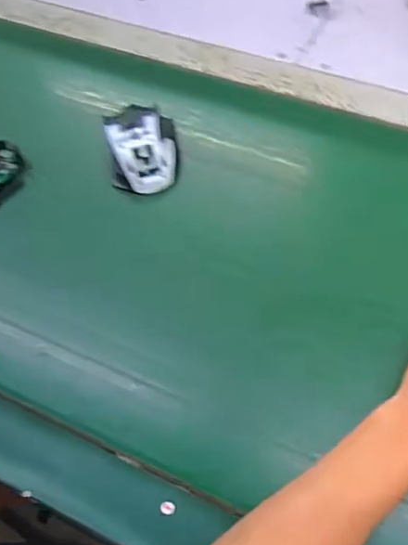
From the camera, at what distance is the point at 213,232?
51.2 cm

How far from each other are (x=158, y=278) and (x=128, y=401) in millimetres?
116

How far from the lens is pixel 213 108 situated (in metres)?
0.581

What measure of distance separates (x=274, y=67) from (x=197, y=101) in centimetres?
10.3

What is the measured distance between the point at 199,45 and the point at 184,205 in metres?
0.246

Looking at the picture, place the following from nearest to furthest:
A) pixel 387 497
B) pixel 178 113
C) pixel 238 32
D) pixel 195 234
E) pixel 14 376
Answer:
pixel 387 497
pixel 14 376
pixel 195 234
pixel 178 113
pixel 238 32

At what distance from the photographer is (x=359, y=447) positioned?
32.6 centimetres

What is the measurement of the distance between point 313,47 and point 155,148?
0.817 feet

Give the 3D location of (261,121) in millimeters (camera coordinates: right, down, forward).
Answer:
(66, -167, 562)

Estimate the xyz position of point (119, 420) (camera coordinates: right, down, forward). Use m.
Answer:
(-0.064, 0.116, 0.429)

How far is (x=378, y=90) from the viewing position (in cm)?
55.1

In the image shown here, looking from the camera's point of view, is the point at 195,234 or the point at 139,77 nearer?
the point at 195,234

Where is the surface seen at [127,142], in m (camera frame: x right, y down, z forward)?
(-0.071, -0.129, 0.527)

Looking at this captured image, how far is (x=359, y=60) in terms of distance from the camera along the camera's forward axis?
59.4 cm

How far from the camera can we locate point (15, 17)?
0.733m

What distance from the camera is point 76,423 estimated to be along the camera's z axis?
43.1 cm

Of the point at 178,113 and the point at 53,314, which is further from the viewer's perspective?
the point at 178,113

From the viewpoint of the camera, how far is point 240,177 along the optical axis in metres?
0.533

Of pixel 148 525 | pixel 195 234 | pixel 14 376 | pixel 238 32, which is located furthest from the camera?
pixel 238 32

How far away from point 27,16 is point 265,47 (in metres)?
0.328

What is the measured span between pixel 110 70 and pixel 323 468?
1.673 ft

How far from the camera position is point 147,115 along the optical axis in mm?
541
